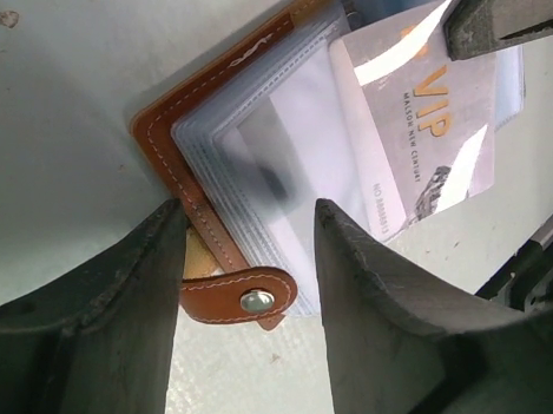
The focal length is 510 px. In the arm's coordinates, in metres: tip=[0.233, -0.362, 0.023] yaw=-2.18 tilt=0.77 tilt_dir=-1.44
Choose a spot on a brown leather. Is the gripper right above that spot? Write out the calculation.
Brown leather: pixel (211, 296)
Spot straight below the gripper: (247, 208)
Offset right in the image ~ -0.014 m
Offset up in the image ~ -0.025 m
Image right, in the arm's axes = (cos(yaw), sin(yaw)) = (cos(-2.18), sin(-2.18)) = (-0.572, -0.820)
Image up, in the arm's axes = (-sin(yaw), cos(yaw)) = (0.820, -0.572)
Move = offset right * image right + offset up * image up = -0.014 * (-0.572, -0.820) + (-0.025) * (0.820, -0.572) = (-0.012, 0.026) m
Goal = tip + move = (0.233, -0.362) + (-0.012, 0.026) = (0.221, -0.336) m
Distance to move = sqrt((-0.012)**2 + 0.026**2) = 0.029 m
Lined up (within 0.02 m)? 0.029 >= 0.02, so no
